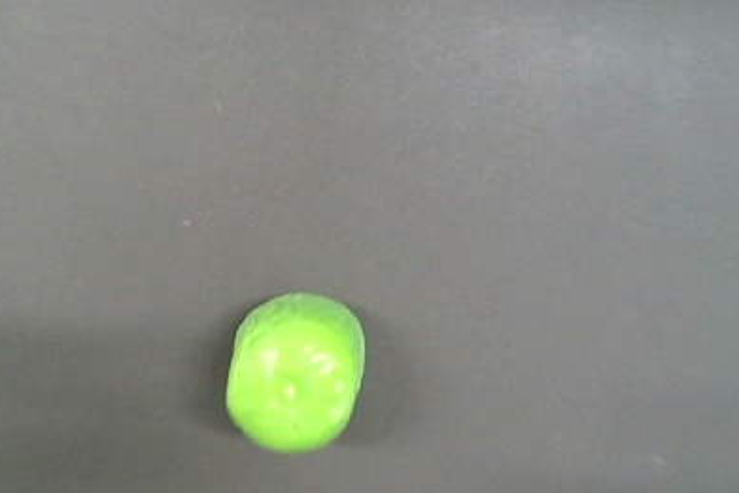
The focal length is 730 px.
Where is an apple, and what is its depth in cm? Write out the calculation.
Location: (293, 373)
Edge pixels: (232, 360), (360, 385)
Apparent size = √((360 - 232)² + (385 - 360)²) = 130 px
True size ≈ 6.1 cm
Depth = focal length × true size / apparent size = 730 × 6.1 / 130 = 34.3 cm
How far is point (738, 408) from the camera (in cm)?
40.4
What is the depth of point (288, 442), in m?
0.341
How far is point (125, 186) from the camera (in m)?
0.391
